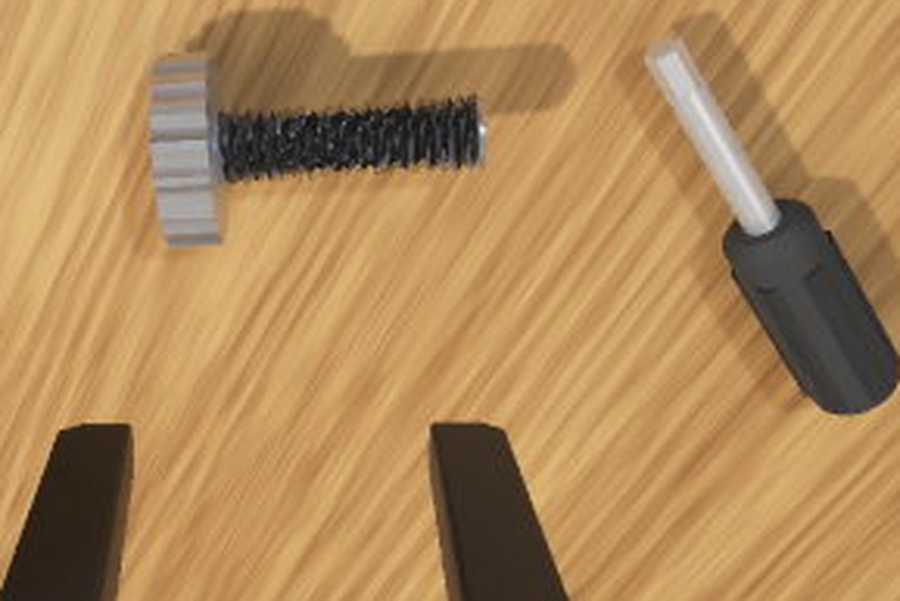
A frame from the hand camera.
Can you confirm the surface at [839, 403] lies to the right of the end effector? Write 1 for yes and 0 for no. 1
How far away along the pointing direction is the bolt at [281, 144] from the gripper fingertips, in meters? 0.131 meters
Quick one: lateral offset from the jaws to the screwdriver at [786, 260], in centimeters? Right by 10.4 centimeters
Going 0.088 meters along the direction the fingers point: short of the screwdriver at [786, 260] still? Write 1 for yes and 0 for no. 1
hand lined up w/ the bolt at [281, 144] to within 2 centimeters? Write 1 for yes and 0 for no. 0
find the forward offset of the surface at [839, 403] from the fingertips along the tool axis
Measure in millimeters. 138 millimeters
